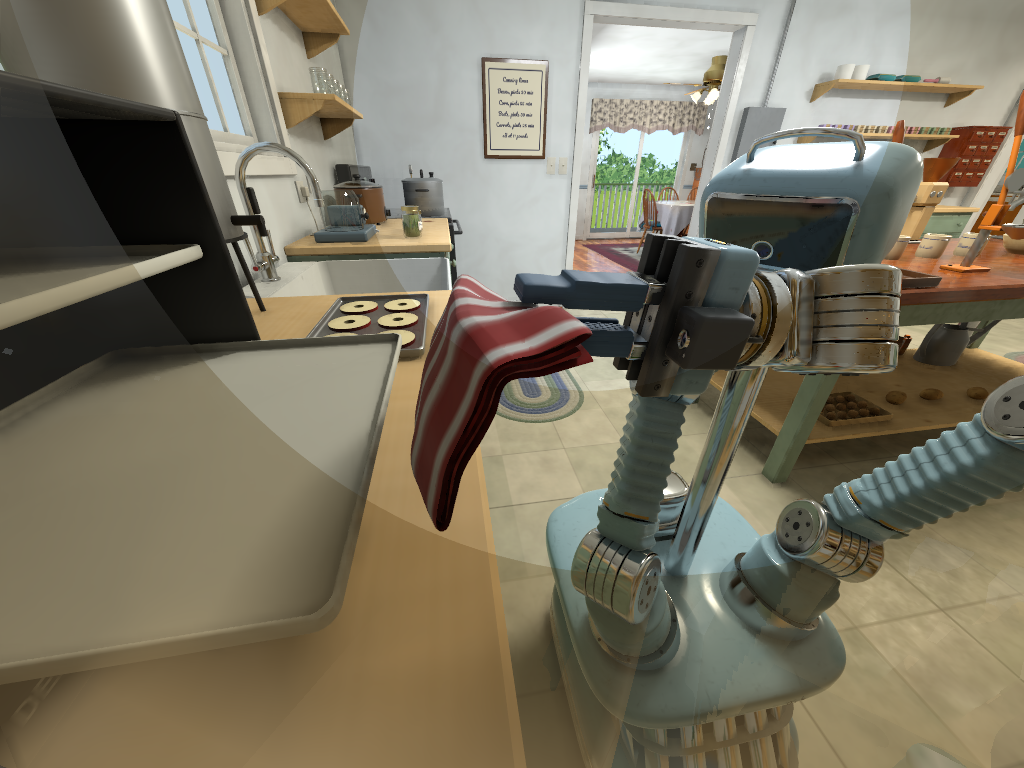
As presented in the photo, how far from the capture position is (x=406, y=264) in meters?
1.437

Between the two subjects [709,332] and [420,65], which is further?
[420,65]

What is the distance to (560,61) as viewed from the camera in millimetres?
2689

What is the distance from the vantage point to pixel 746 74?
292.1 cm

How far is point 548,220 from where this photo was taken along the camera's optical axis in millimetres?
3213

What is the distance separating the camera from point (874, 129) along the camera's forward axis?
10.218 feet

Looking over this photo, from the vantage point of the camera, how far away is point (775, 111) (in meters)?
3.026

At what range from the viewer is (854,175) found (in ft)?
1.133

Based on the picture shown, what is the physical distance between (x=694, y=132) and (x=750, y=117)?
4533 millimetres

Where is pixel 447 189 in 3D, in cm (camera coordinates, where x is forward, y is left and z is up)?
(297.0, 51.9, 156.5)

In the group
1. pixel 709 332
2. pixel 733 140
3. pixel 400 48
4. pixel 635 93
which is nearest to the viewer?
pixel 709 332

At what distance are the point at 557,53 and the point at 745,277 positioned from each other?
338.5 centimetres

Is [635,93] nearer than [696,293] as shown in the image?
No

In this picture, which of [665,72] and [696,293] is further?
[665,72]

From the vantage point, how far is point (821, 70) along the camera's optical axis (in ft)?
9.820

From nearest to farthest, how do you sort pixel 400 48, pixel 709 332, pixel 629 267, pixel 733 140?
pixel 709 332 < pixel 400 48 < pixel 733 140 < pixel 629 267

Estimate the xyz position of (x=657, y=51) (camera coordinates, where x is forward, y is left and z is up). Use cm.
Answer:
(450.2, -177.4, 405.4)

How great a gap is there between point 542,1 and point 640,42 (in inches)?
96.58

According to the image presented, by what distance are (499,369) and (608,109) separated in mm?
7732

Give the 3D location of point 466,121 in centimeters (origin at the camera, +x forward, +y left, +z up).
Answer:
(277.2, 34.2, 197.0)

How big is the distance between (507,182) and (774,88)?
2.298m

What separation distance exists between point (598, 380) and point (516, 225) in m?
1.663

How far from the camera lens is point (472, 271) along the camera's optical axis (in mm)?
3319
